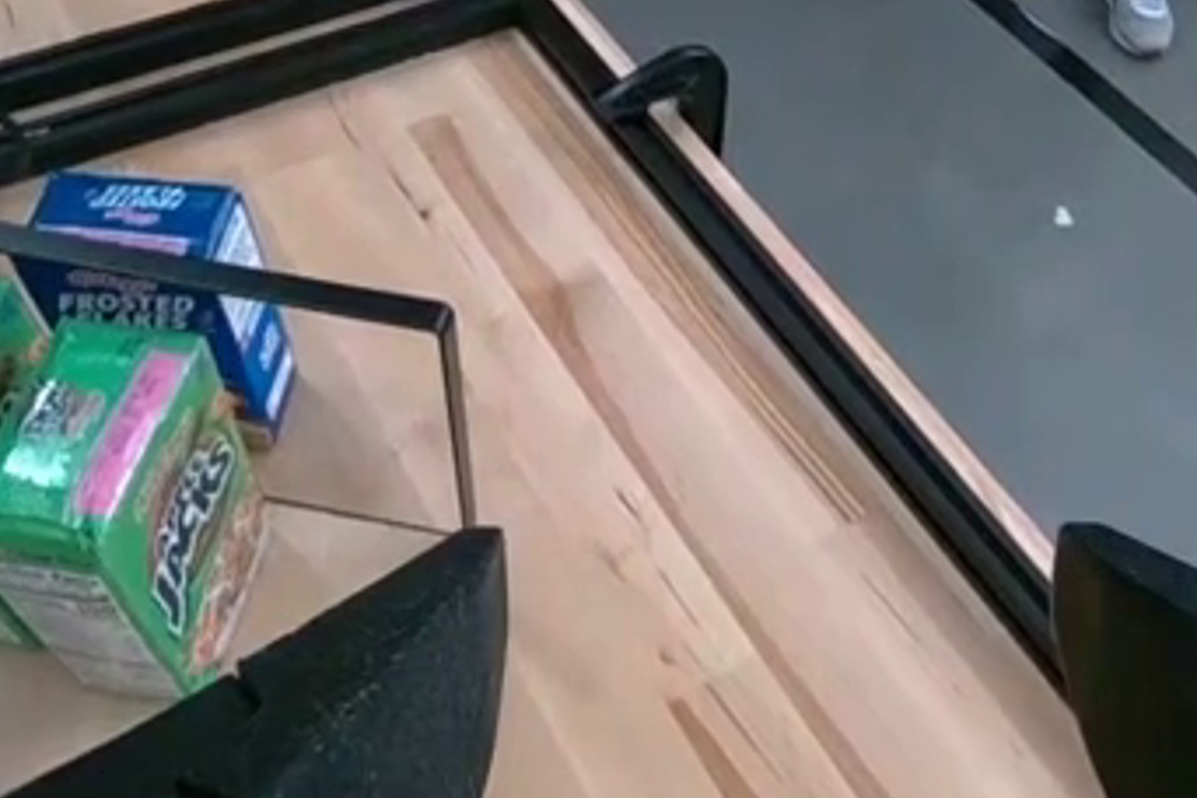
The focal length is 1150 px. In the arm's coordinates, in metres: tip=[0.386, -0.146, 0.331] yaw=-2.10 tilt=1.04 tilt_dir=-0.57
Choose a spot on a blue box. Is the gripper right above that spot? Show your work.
Blue box: at (180, 218)
Spot straight below the gripper: below the picture
Offset right in the picture ~ -0.183 m
Offset up in the picture ~ 0.250 m
Picture right, in the arm's axes = (cos(yaw), sin(yaw)) = (cos(-2.10), sin(-2.10)) = (-0.505, -0.863)
Picture up, in the arm's axes = (-sin(yaw), cos(yaw)) = (0.863, -0.505)
Move = offset right * picture right + offset up * picture up = -0.183 * (-0.505, -0.863) + 0.250 * (0.863, -0.505) = (0.308, 0.032) m
New position = tip + move = (0.386, -0.146) + (0.308, 0.032) = (0.694, -0.114) m
Distance to move = sqrt(0.308**2 + 0.032**2) = 0.310 m
Lined up (within 0.02 m)? 0.310 >= 0.02, so no
